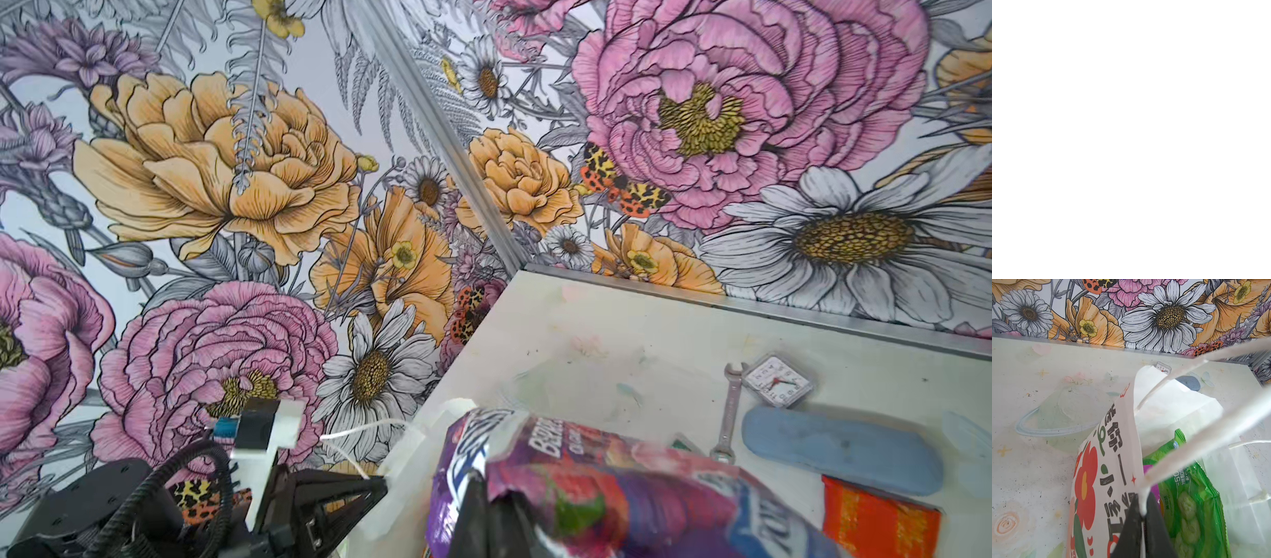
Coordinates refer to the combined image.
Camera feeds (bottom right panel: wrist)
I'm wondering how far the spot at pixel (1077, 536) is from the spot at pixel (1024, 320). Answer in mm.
Approx. 579 millimeters.
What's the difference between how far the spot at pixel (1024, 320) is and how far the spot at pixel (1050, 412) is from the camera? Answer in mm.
Approx. 87 millimeters.
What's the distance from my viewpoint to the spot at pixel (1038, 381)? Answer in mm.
Approx. 454 millimeters.
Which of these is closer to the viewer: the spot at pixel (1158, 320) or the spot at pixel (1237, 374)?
The spot at pixel (1158, 320).
